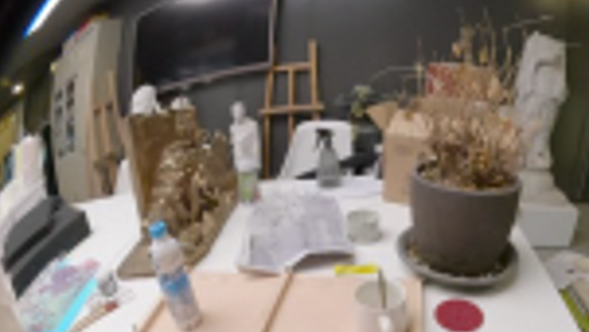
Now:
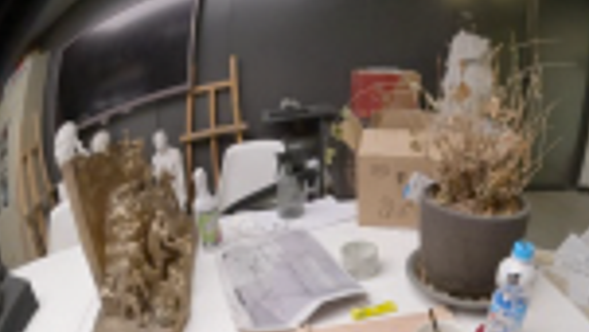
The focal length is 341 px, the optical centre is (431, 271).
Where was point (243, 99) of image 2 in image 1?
[321, 82]
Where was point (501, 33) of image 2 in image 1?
[580, 40]
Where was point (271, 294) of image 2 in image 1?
[278, 244]
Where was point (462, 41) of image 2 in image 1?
[536, 41]
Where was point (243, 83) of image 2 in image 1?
[322, 67]
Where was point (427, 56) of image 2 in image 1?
[505, 56]
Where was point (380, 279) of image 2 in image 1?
[376, 246]
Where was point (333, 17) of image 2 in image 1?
[411, 11]
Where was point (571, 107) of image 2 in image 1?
out of view
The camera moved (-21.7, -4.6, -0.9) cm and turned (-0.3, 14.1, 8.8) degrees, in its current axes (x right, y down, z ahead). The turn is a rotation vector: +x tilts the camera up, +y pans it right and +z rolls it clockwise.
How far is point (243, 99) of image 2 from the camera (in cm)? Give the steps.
Match in image 1: (321, 82)
Lens distortion: too large to triangulate
Depth by eye ≈ 192.6 cm
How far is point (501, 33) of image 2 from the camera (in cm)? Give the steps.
Match in image 1: (580, 40)
Lens distortion: too large to triangulate
Depth by eye ≈ 260.1 cm
